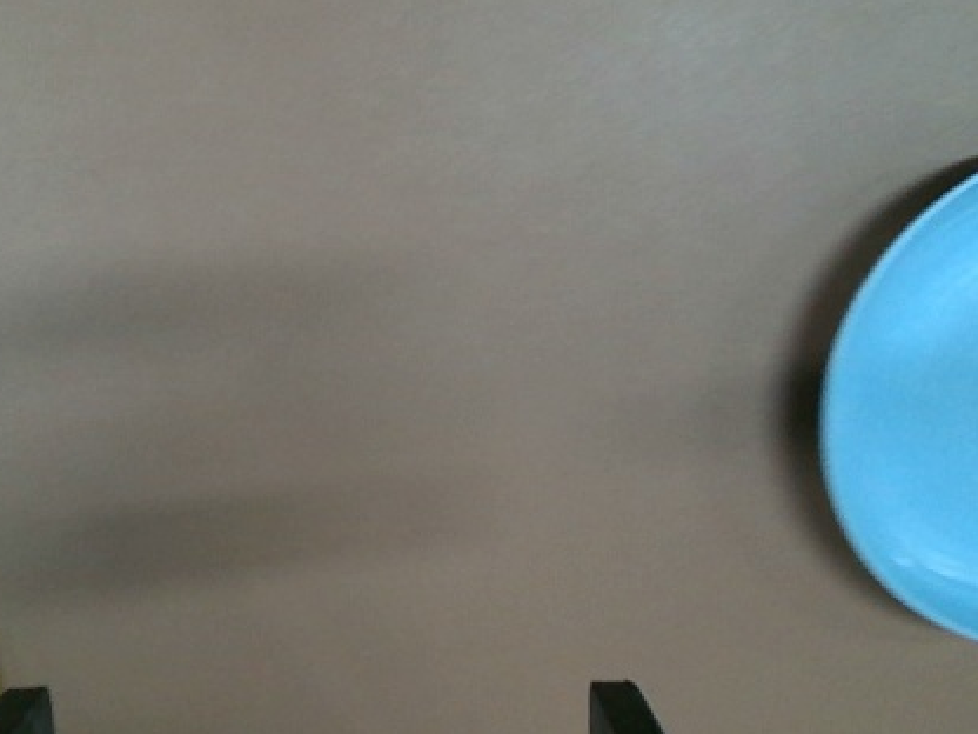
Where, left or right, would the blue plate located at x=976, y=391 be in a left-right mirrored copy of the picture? Left.
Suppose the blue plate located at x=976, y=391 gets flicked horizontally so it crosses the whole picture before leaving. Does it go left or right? Left.
